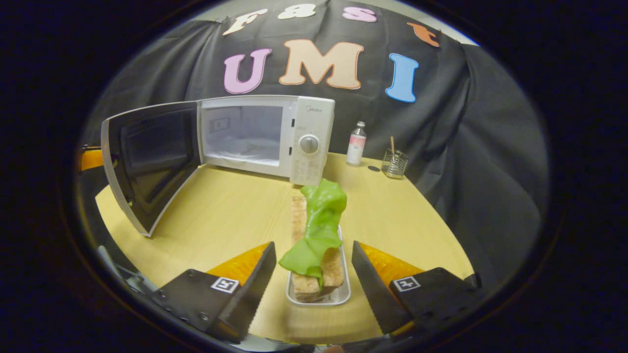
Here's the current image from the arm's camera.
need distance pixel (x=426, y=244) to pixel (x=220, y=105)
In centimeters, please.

around 65.8 cm

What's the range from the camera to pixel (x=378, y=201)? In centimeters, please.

around 41.3 cm

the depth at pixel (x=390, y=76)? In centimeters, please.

around 48.7 cm

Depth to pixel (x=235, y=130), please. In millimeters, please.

around 420 mm

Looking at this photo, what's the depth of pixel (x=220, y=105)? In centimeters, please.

around 33.0 cm

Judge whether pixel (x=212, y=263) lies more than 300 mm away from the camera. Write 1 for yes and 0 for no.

0

